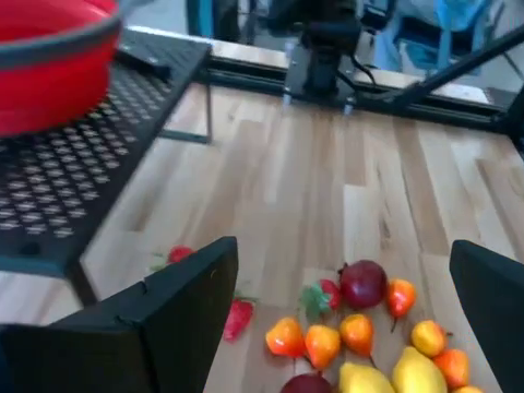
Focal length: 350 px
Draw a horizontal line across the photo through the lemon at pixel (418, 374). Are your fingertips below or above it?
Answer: In the photo, the fingertips are above the lemon at pixel (418, 374).
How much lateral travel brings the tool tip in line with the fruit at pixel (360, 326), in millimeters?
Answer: Looks like 33 mm to the right.
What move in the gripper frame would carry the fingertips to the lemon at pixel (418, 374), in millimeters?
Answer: It's 77 mm to the right, 182 mm down and 129 mm forward in the gripper's frame.
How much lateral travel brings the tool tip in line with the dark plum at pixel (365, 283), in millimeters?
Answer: Looks like 40 mm to the right.
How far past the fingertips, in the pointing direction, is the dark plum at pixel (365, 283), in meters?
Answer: 0.203 m from the fingertips.
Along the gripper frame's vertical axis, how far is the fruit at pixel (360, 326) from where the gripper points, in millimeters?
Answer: In the gripper's frame, the vertical correction needed to align with the fruit at pixel (360, 326) is 166 mm down.
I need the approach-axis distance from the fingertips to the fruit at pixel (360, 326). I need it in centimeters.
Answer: Something like 17.0 cm.
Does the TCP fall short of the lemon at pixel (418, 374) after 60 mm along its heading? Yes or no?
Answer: Yes
